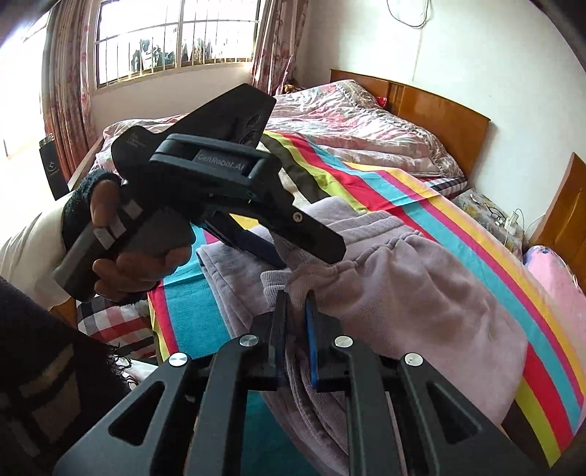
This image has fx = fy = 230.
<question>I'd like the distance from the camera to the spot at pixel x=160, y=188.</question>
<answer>Maybe 9.1 cm.</answer>
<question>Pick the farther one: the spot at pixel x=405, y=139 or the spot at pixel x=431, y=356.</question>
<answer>The spot at pixel x=405, y=139, I'd say.</answer>
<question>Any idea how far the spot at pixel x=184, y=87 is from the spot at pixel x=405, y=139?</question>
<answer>Around 188.7 cm.</answer>
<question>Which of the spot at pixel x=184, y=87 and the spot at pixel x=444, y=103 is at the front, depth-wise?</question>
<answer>The spot at pixel x=444, y=103 is closer to the camera.</answer>
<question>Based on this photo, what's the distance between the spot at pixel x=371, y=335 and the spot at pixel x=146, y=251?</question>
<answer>Estimated: 13.7 cm.</answer>
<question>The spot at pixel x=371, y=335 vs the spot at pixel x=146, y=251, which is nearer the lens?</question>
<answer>The spot at pixel x=146, y=251 is closer to the camera.</answer>
